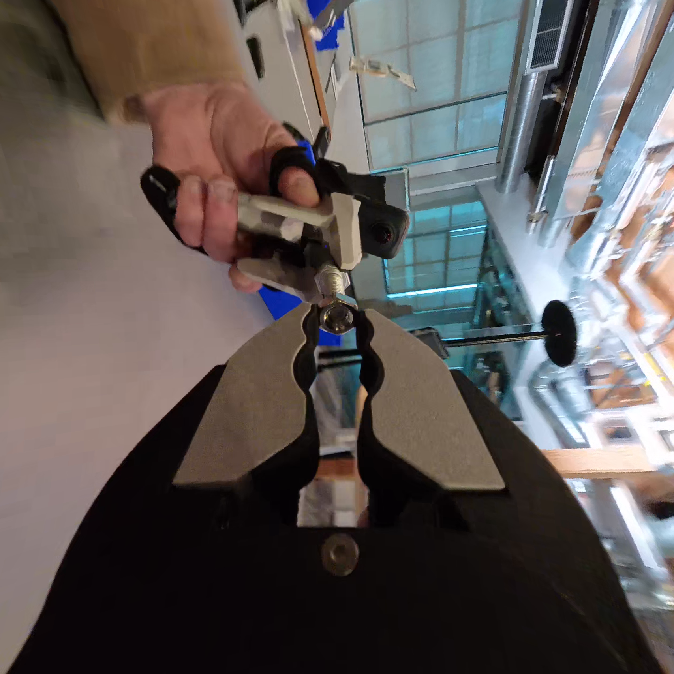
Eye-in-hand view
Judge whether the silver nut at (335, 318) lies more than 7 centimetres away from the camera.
Yes.
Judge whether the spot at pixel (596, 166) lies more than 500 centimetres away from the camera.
No.
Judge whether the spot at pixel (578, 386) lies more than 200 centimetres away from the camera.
Yes.
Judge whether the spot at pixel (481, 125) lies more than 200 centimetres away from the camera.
Yes.
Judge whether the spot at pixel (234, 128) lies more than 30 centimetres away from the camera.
No.
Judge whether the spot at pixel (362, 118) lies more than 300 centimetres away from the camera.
Yes.
